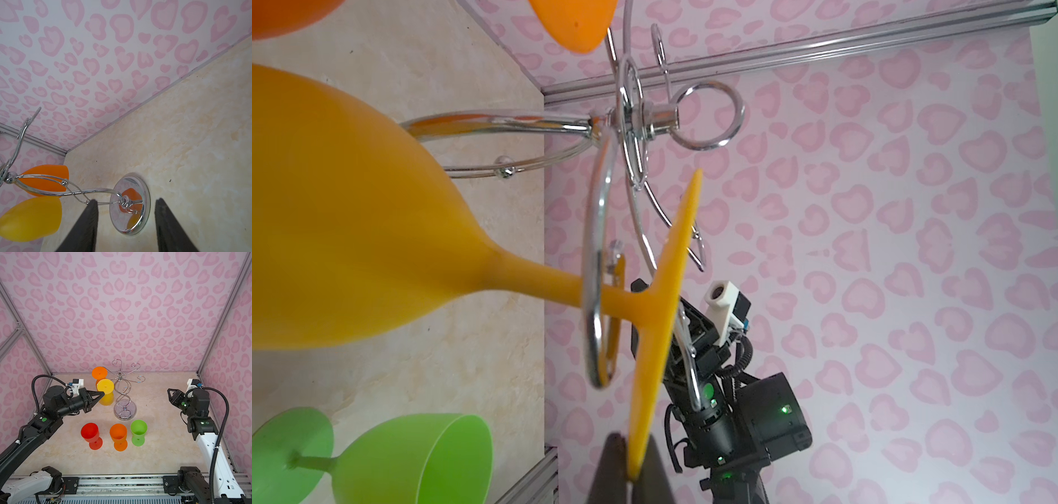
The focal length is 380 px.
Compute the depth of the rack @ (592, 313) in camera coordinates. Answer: 6.7 centimetres
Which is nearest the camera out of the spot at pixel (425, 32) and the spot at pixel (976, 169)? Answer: The spot at pixel (425, 32)
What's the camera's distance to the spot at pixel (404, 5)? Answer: 43.1 centimetres
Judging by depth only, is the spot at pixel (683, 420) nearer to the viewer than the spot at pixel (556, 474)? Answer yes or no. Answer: Yes
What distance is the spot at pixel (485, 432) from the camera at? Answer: 30.0 centimetres
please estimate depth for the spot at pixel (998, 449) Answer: 69.5 centimetres
